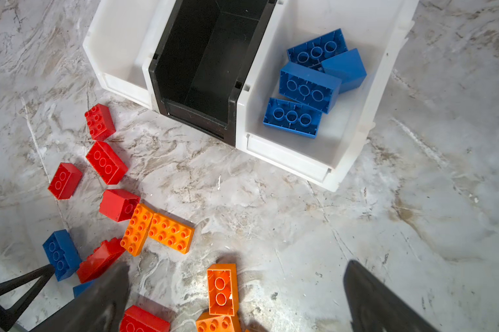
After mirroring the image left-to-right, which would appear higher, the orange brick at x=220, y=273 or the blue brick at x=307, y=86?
the blue brick
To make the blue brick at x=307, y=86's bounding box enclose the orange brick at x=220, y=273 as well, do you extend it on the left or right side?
left
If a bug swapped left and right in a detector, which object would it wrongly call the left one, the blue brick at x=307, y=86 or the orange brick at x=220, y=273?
the blue brick
